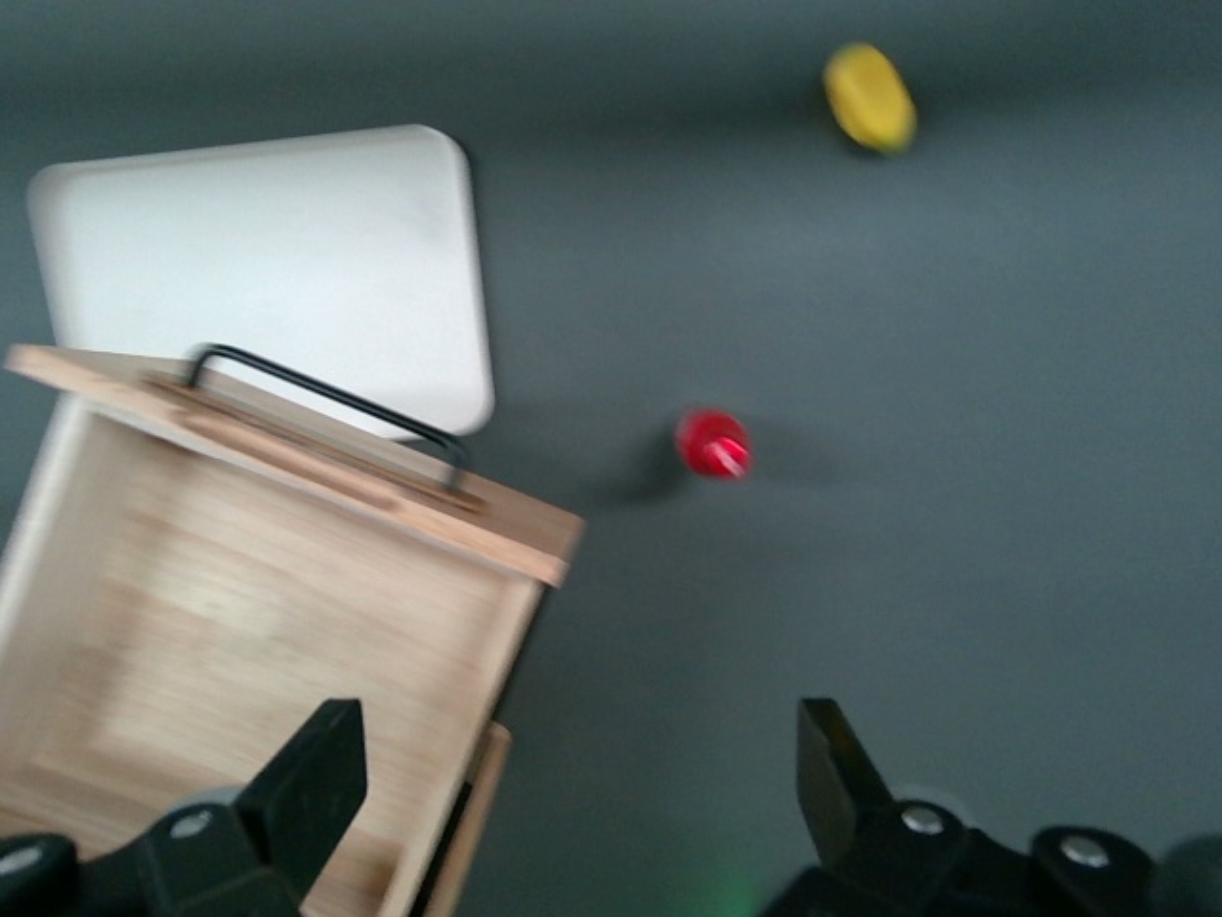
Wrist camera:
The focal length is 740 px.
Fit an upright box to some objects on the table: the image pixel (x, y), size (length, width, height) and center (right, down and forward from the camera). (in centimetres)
1. red cylindrical object: [711, 442]; [4.9, 4.4, 15.8]; [7.7, -1.7, 60.2] cm

